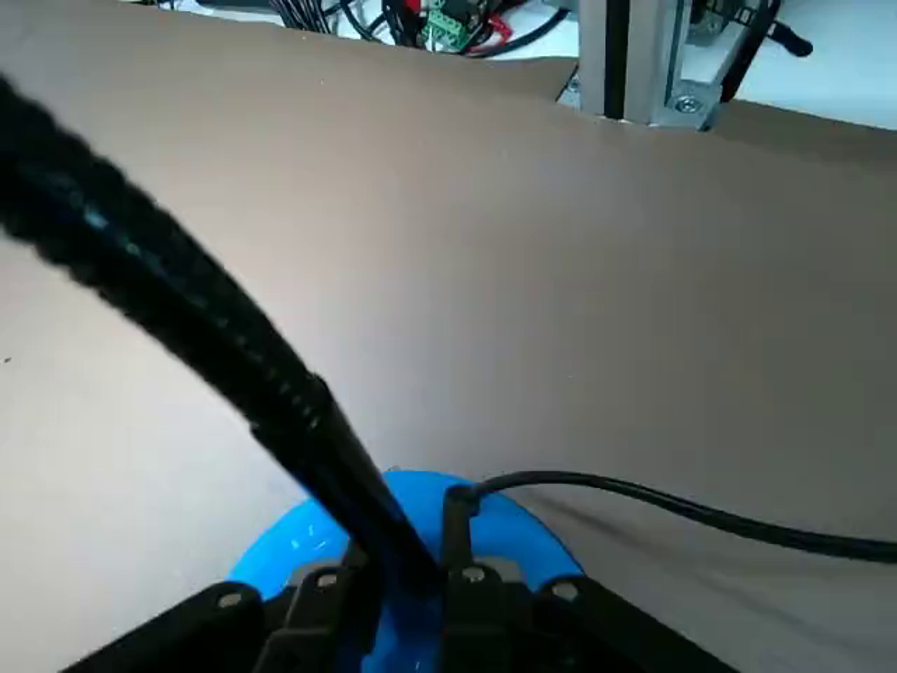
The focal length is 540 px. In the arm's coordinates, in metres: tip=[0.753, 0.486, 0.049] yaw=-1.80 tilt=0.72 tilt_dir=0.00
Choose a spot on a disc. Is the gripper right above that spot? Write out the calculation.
Disc: pixel (522, 539)
Where the gripper would land: (420, 529)
Offset right in the image ≈ 0.026 m
Offset up in the image ≈ 0.001 m
Image right, in the arm's axes = (cos(yaw), sin(yaw)) = (cos(-1.80), sin(-1.80)) = (-0.227, -0.974)
Image up, in the arm's axes = (-sin(yaw), cos(yaw)) = (0.974, -0.227)
Move = offset right × image right + offset up × image up = 0.026 × (-0.227, -0.974) + 0.001 × (0.974, -0.227) = (-0.005, -0.026) m
Target = tip + move = (0.753, 0.486) + (-0.005, -0.026) = (0.748, 0.460) m
Distance to move = √((-0.005)² + (-0.026)²) = 0.026 m
Lined up (within 0.02 m)? 0.026 ≥ 0.02, so no
